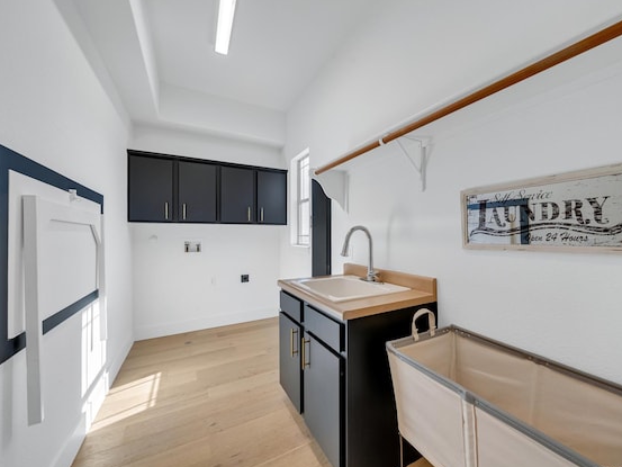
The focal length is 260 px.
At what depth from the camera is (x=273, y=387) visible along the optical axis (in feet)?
6.82

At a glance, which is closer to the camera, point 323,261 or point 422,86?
point 422,86

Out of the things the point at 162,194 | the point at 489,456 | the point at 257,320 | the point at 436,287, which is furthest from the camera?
the point at 257,320

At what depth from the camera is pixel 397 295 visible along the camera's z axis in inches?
54.9

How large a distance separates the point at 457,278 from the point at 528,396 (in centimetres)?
54

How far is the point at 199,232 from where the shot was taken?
337cm

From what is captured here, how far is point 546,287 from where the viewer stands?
3.11 ft

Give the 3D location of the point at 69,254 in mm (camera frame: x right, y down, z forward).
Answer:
(-1299, 117, 1499)

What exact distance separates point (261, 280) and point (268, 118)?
7.25 ft

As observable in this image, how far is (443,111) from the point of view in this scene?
1.03 m

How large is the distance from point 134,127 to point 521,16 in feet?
11.7

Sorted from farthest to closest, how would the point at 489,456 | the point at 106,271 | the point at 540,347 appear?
the point at 106,271 > the point at 540,347 > the point at 489,456

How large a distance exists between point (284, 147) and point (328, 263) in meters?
2.01

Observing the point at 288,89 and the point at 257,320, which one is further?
the point at 257,320

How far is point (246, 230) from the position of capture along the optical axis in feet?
11.9

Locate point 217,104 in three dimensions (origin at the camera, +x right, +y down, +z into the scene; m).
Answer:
(-1.11, -1.57, 3.24)

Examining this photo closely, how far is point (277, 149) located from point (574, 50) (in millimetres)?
3410

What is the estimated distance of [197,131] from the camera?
324cm

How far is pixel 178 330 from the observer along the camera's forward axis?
3264 mm

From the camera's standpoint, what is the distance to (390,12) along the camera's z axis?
5.73 feet

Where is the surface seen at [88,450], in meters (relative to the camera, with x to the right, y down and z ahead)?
(-1.26, 1.24, 1.56)

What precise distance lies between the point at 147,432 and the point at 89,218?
54.4 inches

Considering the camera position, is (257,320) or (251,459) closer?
(251,459)
